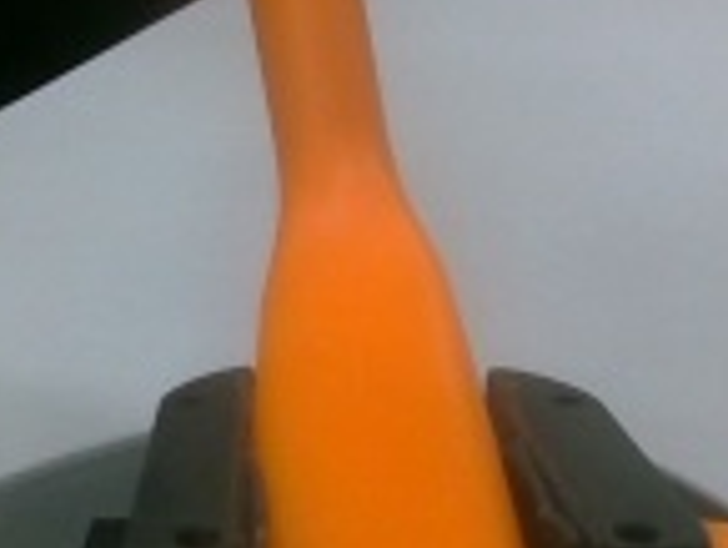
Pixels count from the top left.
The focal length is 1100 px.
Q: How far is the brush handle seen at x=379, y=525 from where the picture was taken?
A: About 8.3 centimeters
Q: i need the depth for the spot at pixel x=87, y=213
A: About 33.4 centimeters
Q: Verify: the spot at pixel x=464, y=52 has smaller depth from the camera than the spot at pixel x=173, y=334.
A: No
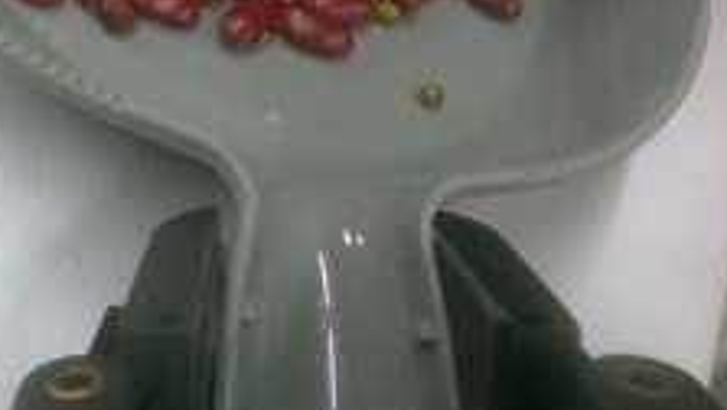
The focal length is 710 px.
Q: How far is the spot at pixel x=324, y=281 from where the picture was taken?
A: About 8.9 centimeters
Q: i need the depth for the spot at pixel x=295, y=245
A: About 9.3 centimeters
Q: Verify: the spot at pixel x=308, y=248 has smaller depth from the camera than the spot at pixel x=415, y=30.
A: Yes
